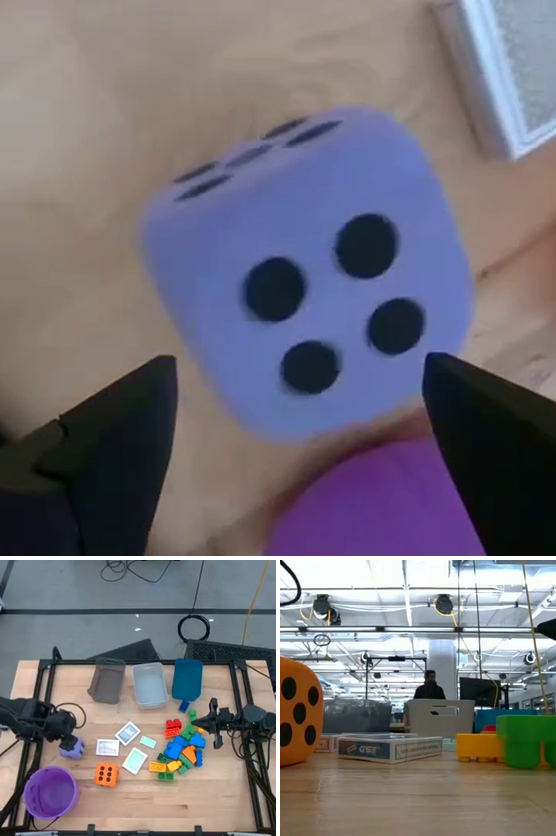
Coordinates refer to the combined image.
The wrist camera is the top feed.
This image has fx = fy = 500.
**How far is the die located at (311, 271) from the tool's pointing line, up or down, in the wrist camera image?**
Target offset 1.7cm up.

**How far does the camera sit from the die located at (311, 271)?**
Close to 12.0cm.

**How far left or right should I steer the arm to line up with the die located at (311, 271)?**
0.4cm to the right, approximately.

